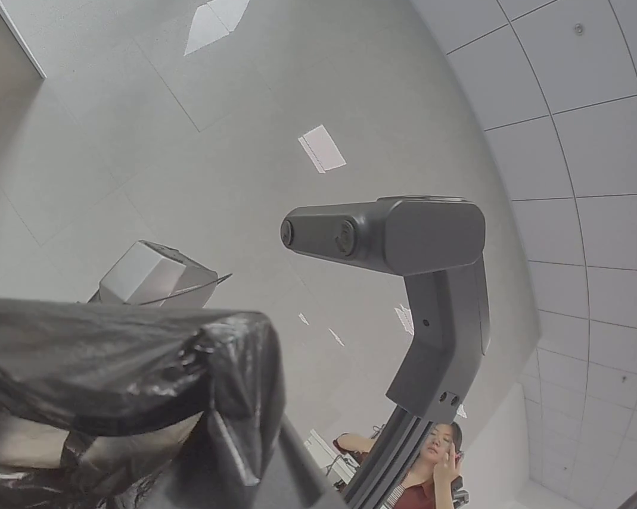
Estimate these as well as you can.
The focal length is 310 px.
the surface at 282,165 camera depth - 1.3m
real distance the surface at 465,360 to the surface at 512,268 - 2.6m
relative depth the surface at 398,143 wrt the surface at 465,360 - 1.4m
depth difference (the surface at 512,268 farther than the surface at 106,102) - 1.5m
the surface at 459,26 distance from viewpoint - 1.7m
